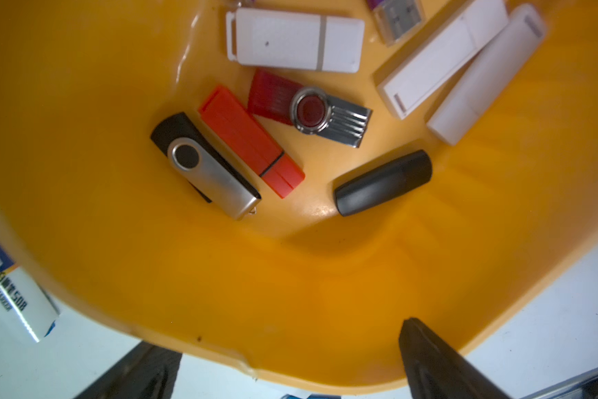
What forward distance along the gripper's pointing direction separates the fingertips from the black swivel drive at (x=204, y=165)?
Approx. 4.0 cm
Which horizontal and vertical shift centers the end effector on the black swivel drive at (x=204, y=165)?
4.2 cm to the left / 5.3 cm up
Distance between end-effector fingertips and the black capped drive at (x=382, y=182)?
Approx. 8.0 cm
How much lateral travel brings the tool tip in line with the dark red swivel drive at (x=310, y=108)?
0.7 cm to the right
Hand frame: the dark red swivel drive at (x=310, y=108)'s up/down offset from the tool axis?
7.6 cm up
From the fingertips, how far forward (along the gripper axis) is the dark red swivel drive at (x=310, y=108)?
Approx. 4.6 cm
